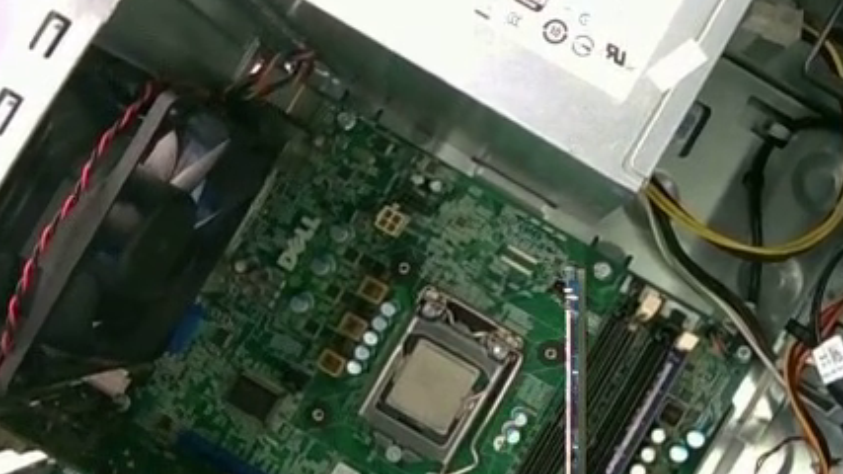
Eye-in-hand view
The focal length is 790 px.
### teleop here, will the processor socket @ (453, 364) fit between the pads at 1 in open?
no

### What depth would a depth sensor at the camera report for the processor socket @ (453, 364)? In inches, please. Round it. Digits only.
13

